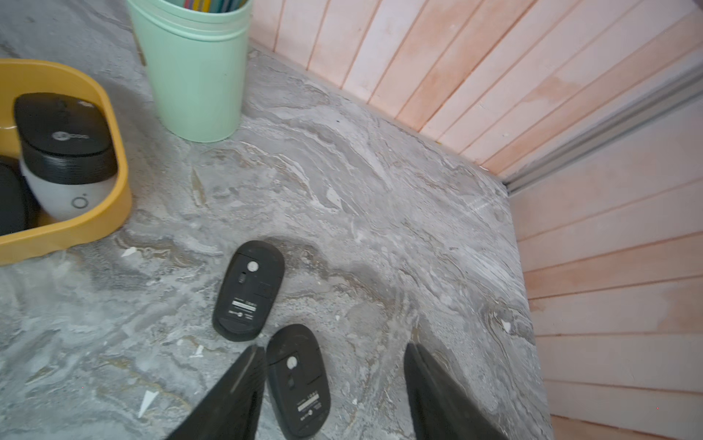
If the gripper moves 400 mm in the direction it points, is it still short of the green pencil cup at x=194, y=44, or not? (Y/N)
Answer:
N
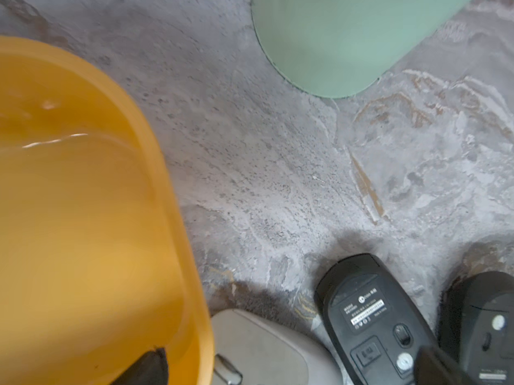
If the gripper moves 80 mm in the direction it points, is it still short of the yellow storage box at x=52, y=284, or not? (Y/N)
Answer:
N
